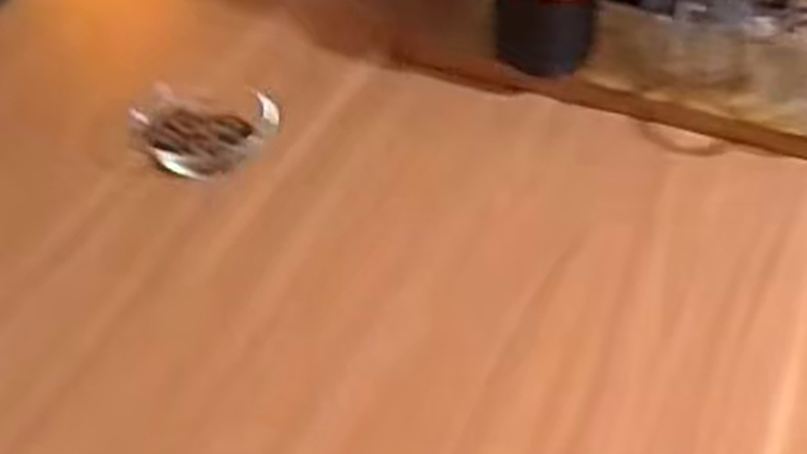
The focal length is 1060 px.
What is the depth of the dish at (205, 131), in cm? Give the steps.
Edges: (131, 126), (279, 126)
Physical size ≈ 11.3 cm
Size in pixels = 279 - 131 = 148 px
Distance from the camera = focal length · physical size / size in pixels = 1060 · 11.3 / 148 = 80.9 cm
